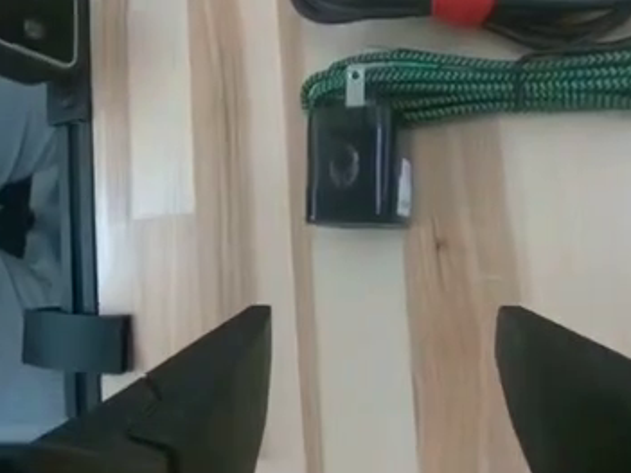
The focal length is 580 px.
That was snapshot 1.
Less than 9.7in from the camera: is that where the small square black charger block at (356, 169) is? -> yes
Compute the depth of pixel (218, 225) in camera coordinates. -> roughly 9.6in
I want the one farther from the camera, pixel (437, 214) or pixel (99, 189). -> pixel (99, 189)
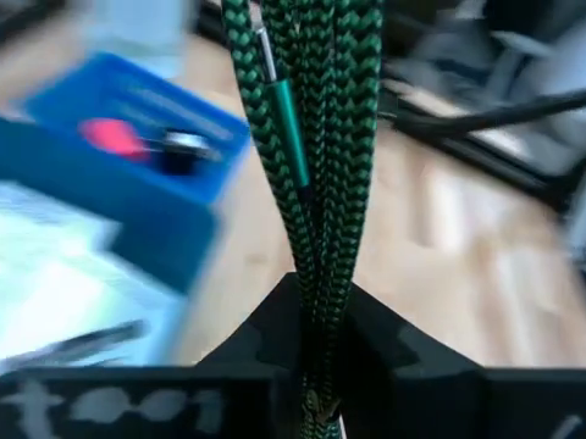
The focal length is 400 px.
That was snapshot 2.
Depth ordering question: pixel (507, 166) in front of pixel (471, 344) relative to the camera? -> no
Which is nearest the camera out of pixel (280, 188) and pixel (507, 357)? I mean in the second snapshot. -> pixel (280, 188)
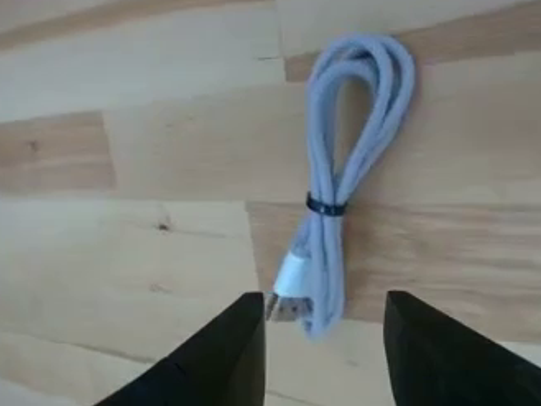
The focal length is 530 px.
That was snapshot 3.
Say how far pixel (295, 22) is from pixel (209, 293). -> roughly 4.8in
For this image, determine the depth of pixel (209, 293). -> roughly 9.5in
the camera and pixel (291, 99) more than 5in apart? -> yes
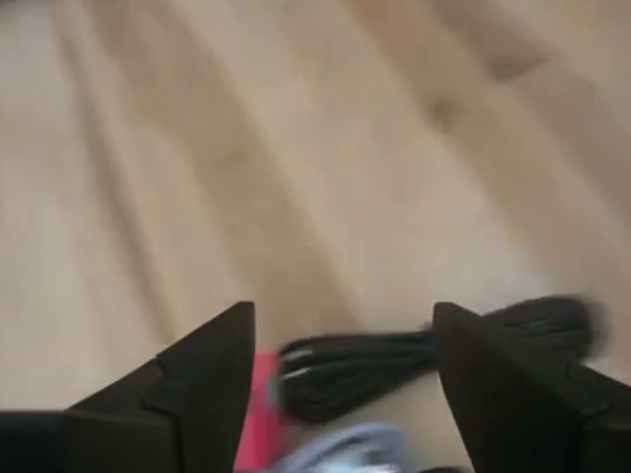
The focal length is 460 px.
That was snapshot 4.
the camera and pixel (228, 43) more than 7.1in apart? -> yes
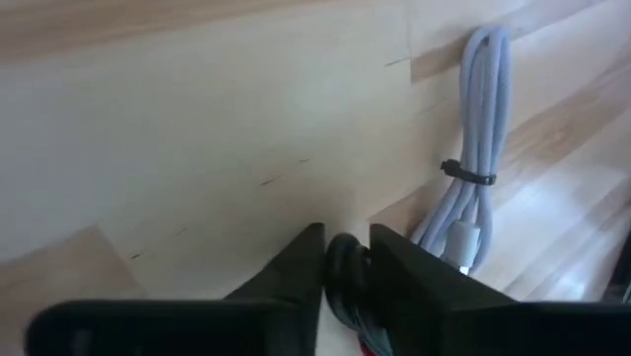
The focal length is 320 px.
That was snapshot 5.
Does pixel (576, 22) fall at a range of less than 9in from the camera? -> yes
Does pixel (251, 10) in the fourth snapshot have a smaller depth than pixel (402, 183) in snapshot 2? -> yes
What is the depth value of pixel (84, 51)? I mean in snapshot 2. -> roughly 16.4in
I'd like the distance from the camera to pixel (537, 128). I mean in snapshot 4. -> roughly 9.9in
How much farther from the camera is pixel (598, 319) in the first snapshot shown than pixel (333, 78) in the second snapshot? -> 4.8in
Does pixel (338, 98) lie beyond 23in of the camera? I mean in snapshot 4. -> no
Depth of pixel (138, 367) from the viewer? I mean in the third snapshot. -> roughly 11.3in
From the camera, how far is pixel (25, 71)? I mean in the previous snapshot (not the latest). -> roughly 13.0in
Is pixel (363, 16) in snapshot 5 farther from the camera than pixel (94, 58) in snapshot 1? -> no
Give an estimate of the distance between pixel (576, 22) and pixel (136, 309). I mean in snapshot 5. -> roughly 7.9in
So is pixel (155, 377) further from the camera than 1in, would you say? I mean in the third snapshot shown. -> yes
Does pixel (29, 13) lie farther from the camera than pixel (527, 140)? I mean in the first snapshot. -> yes
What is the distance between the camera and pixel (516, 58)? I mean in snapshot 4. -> roughly 10.6in
